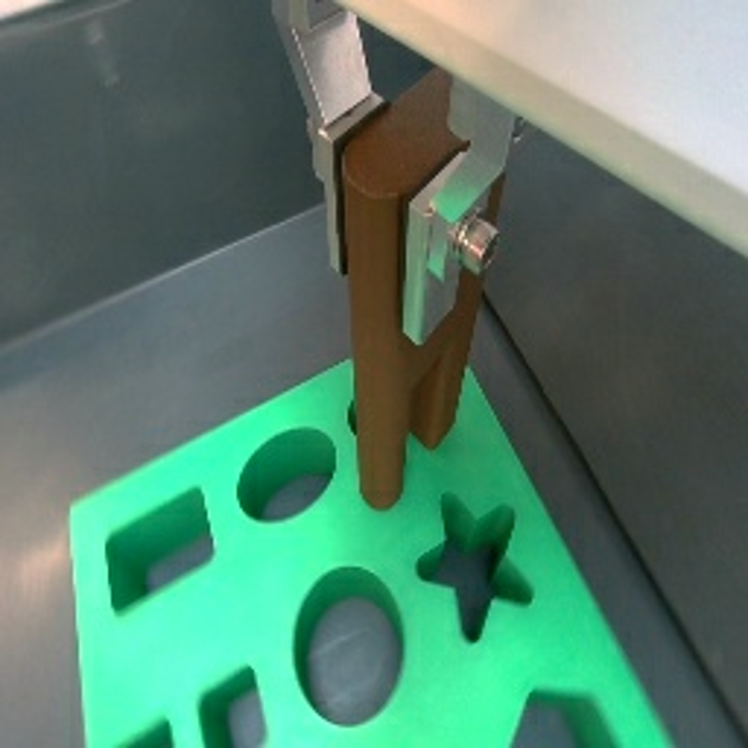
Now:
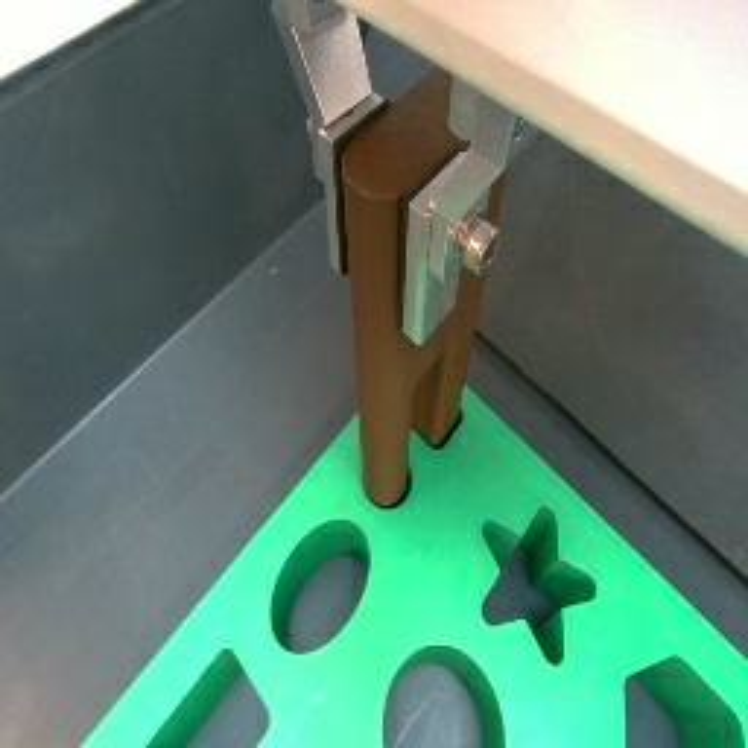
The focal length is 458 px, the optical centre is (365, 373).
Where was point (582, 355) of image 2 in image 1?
[602, 393]
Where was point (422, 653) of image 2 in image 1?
[353, 572]
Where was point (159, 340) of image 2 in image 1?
[230, 237]
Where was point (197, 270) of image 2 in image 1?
[274, 188]
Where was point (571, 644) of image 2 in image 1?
[490, 632]
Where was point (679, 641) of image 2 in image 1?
[597, 682]
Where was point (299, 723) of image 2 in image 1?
[235, 571]
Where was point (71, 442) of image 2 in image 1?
[142, 292]
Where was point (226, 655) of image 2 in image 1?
[197, 492]
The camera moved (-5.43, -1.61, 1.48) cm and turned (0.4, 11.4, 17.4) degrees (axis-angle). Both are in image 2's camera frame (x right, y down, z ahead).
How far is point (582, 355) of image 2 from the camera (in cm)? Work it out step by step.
Match in image 1: (602, 393)
Lens distortion: small
Without the rotation = (602, 393) rotated by (-0.4, -11.4, -17.4) degrees = (493, 341)
Disparity in x = 493 - 582 = -89 px
Pixels from centre = 493 - 365 = 128 px
Depth = (focal length * move right - pixels from centre * move ahead) / disparity = (458 * (-5.43) - 128 * 1.48) / (-89) = (-2486.94 - 189.44) / (-89) = -2676.38 / (-89) = 30.1 cm
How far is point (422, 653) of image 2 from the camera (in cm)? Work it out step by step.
Match in image 1: (353, 572)
Lens distortion: small, but non-square pixels can throw off triangulation
Estimated depth ≈ 21.9 cm
